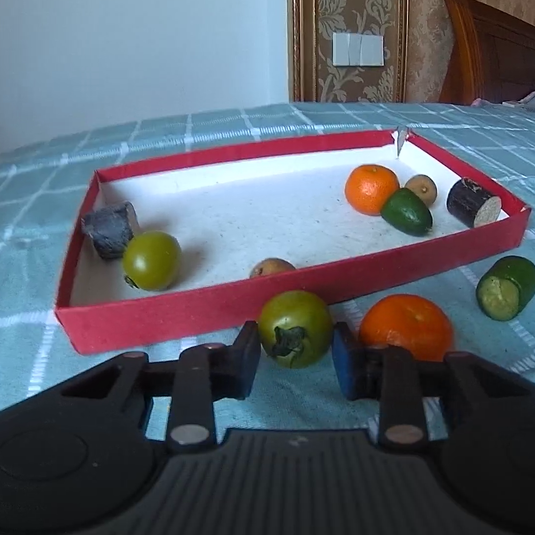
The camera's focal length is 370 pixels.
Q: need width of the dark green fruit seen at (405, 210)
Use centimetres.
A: approx. 3.8 cm
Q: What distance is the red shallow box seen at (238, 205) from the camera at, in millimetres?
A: approx. 297 mm
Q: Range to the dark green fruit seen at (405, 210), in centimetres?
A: approx. 25.5 cm
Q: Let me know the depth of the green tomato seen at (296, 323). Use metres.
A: approx. 0.156 m
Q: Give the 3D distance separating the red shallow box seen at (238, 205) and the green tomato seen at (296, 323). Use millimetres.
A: approx. 162 mm
